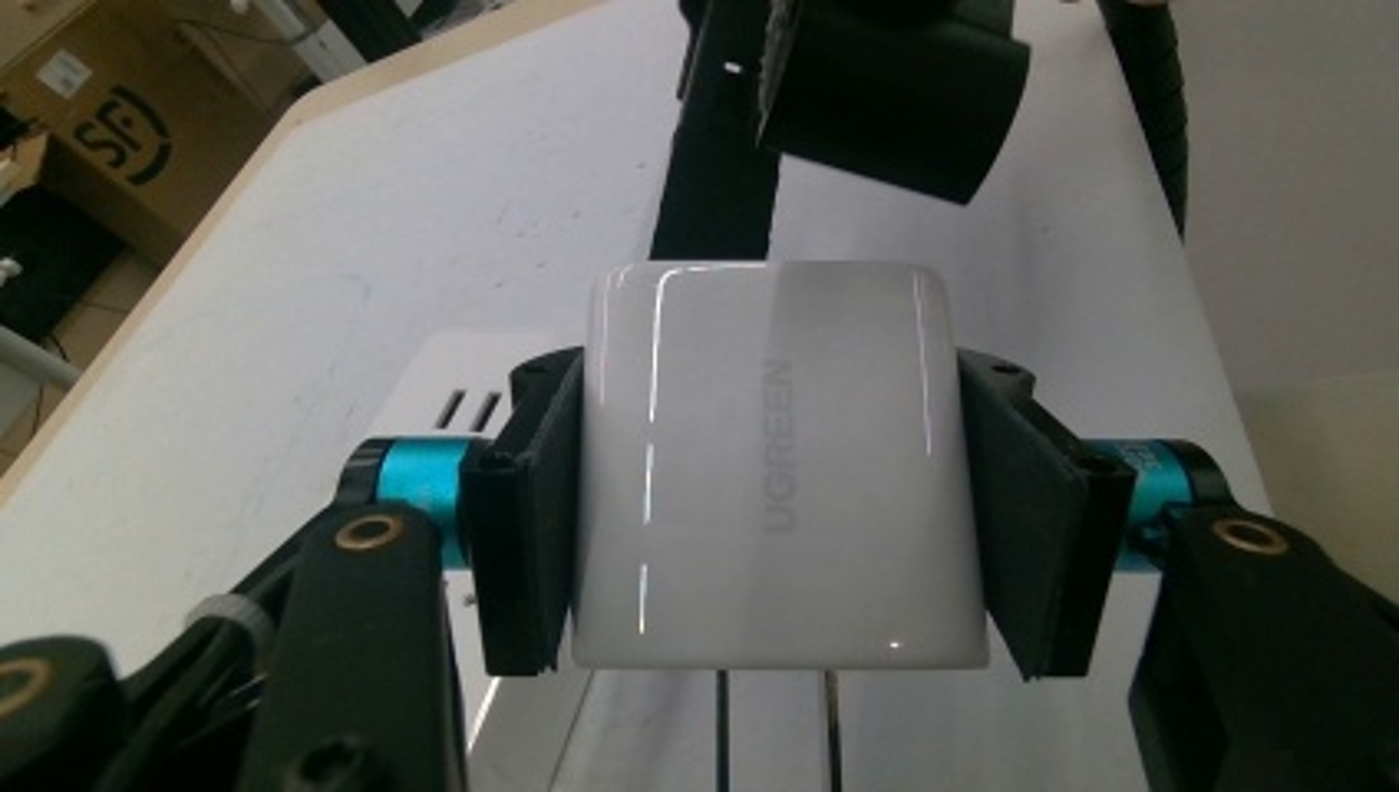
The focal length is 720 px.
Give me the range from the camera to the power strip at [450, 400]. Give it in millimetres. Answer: Maybe 206 millimetres.
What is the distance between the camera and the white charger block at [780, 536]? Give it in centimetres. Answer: 7.5 centimetres or so.
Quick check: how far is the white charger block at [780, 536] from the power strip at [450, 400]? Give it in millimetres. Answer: It's about 155 millimetres.
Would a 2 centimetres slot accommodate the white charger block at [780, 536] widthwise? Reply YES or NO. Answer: NO
